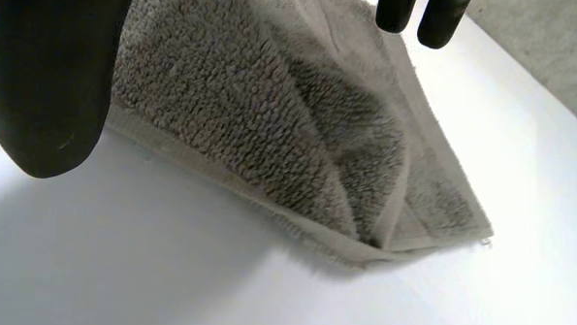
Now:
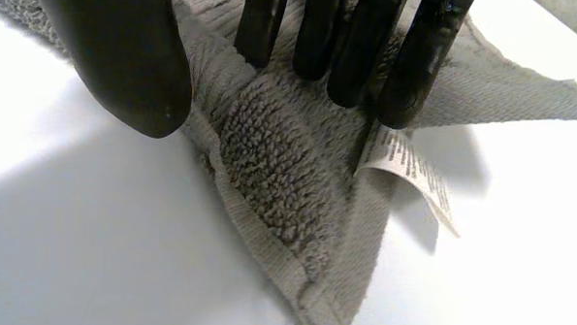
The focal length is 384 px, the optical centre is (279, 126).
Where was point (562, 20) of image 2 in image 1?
[466, 12]
